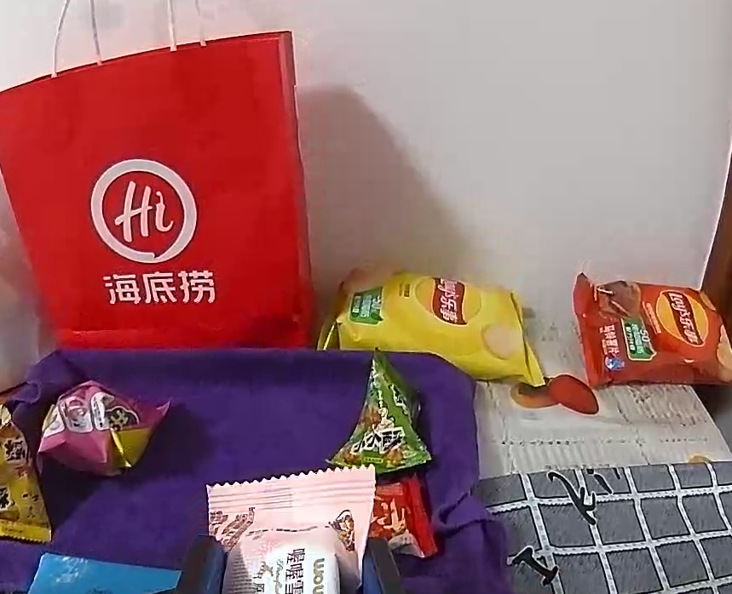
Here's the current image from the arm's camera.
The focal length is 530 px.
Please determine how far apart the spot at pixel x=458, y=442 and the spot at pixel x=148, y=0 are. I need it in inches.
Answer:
roughly 17.4 in
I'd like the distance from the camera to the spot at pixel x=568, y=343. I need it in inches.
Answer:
roughly 19.8 in
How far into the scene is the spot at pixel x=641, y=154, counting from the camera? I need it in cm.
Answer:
roughly 47.7 cm
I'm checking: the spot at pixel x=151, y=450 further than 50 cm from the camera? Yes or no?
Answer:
no
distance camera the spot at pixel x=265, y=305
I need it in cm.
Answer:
roughly 39.6 cm
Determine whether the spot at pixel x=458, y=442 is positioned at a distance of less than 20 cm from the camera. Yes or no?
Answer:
no
